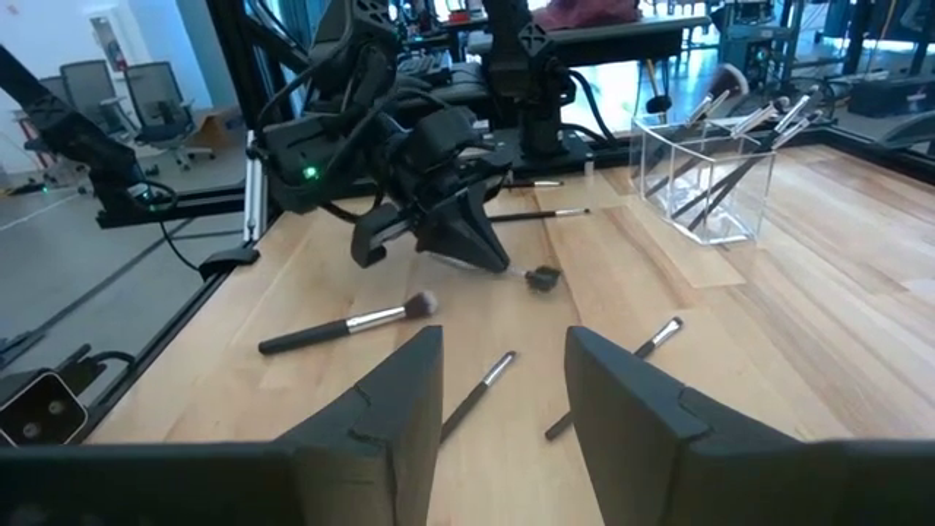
What's the approach-axis offset to the black handle at (329, 330) from the fingertips?
A: 81 cm
B: 23 cm
C: 43 cm
Answer: B: 23 cm
teleop check: sideways distance from claw to the brush at (420, 307)?
A: 5 cm right
B: 5 cm left
Answer: B: 5 cm left
I want to know how far the silver ferrule at (504, 360) is from the camera.
A: 32 cm
B: 55 cm
Answer: A: 32 cm
how far do I still have to push forward to be even with the brush at (420, 307)
A: 36 cm
B: 25 cm
C: 52 cm
D: 17 cm
Answer: B: 25 cm
How far apart sideways are the gripper tips and the black handle at (329, 330), and in what direction?
A: 11 cm left
B: 11 cm right
Answer: A: 11 cm left
